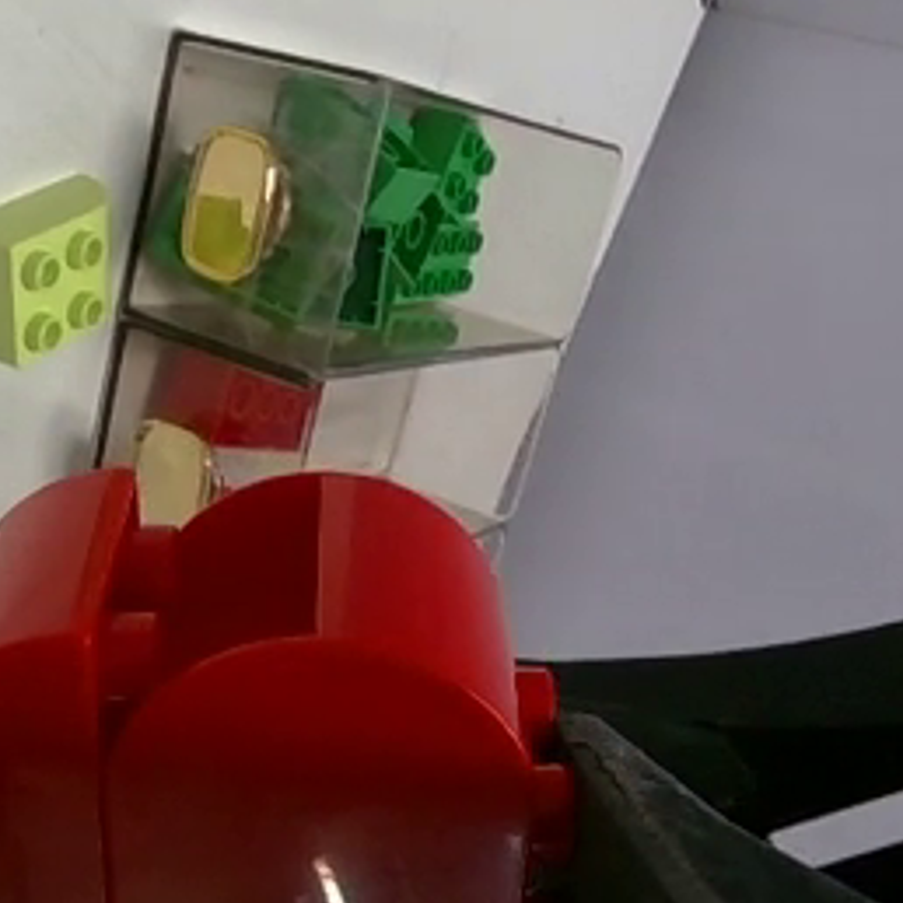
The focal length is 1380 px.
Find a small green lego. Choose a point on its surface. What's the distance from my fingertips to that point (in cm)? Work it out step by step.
Where the fingertips would meet: pixel (246, 742), depth ≈ 14.9 cm
Small green lego: pixel (22, 257), depth ≈ 32.0 cm
Forward = object depth - fingertip depth = 32.0 - 14.9 = 17.1 cm
Right of the fingertips ≈ -5.8 cm
Down from the fingertips ≈ -9.4 cm
Straight-line distance = √(forward² + right² + down²) = √(17.1² + (-5.8)² + (-9.4)²) = 20.4 cm
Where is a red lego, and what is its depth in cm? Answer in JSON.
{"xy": [232, 803], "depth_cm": 11.8}
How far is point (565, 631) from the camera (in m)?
0.811
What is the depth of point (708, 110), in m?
0.822
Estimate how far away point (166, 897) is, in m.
0.122
